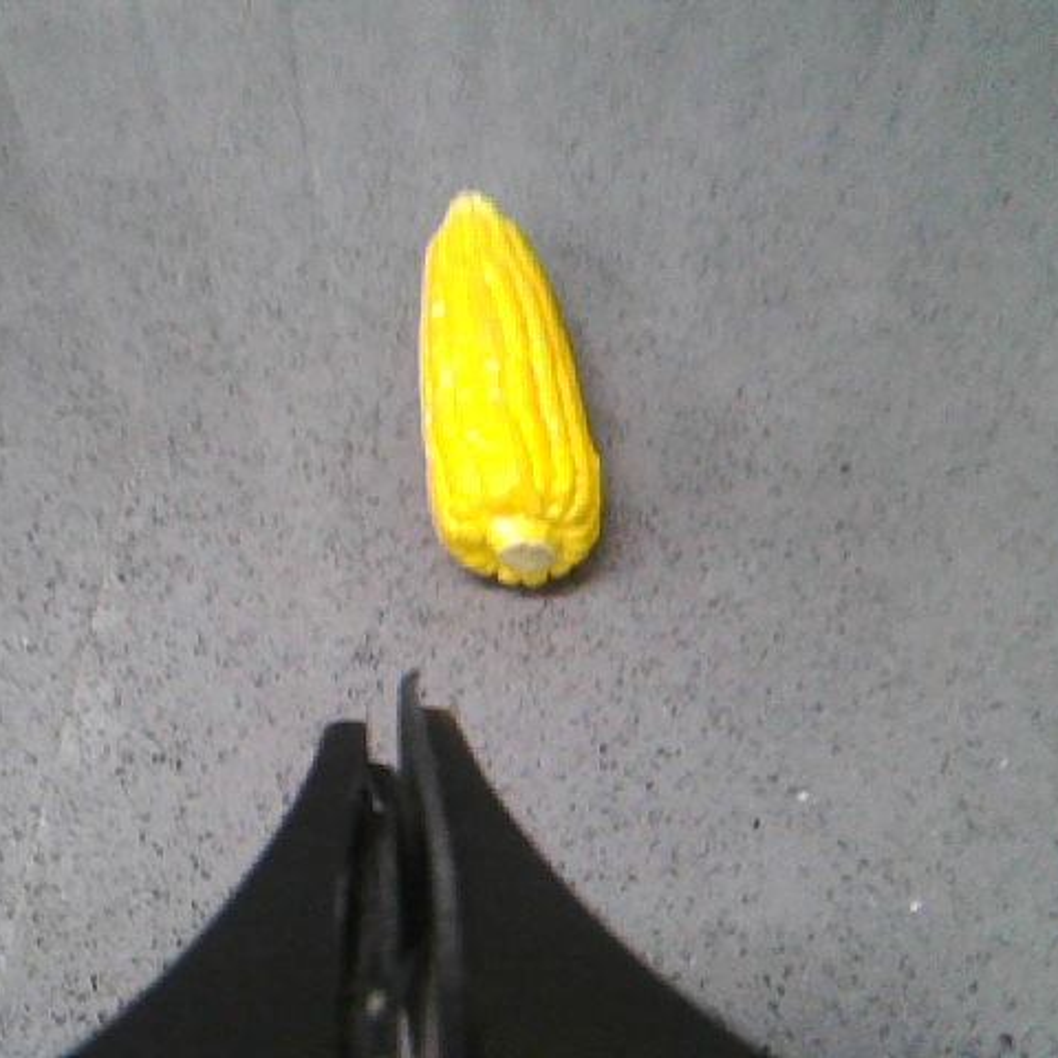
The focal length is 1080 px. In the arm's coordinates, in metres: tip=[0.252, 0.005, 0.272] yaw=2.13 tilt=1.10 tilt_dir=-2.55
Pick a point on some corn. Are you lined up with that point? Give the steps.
Corn: pixel (514, 461)
Where the gripper would land if lowered vertically: below the image
Error right in the image ≈ 0.028 m
Error up in the image ≈ 0.160 m
Image right, in the arm's axes = (cos(yaw), sin(yaw)) = (cos(2.13), sin(2.13)) = (-0.531, 0.848)
Image up, in the arm's axes = (-sin(yaw), cos(yaw)) = (-0.848, -0.531)
Move = error right × image right + error up × image up = 0.028 × (-0.531, 0.848) + 0.160 × (-0.848, -0.531) = (-0.151, -0.061) m
Target = tip + move = (0.252, 0.005) + (-0.151, -0.061) = (0.101, -0.056) m
Distance to move = √((-0.151)² + (-0.061)²) = 0.163 m
Lined up (within 0.02 m)? 0.163 ≥ 0.02, so no
